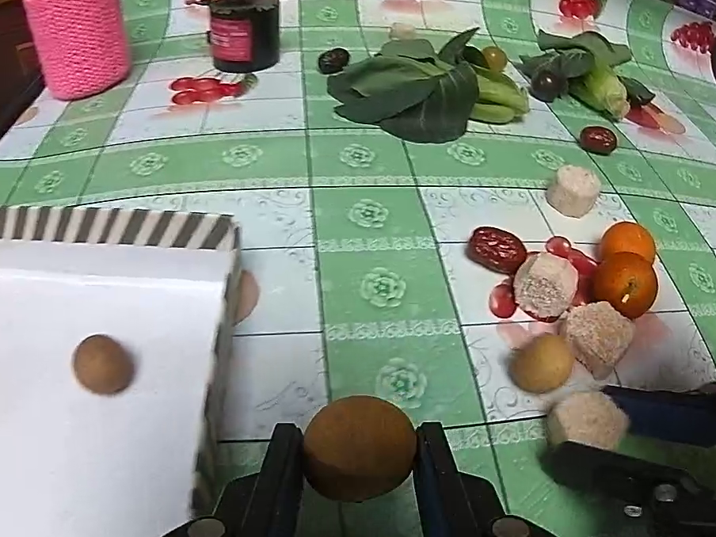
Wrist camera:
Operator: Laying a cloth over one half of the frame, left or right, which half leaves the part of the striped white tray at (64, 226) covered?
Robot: left
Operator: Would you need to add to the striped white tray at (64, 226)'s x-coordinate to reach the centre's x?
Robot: yes
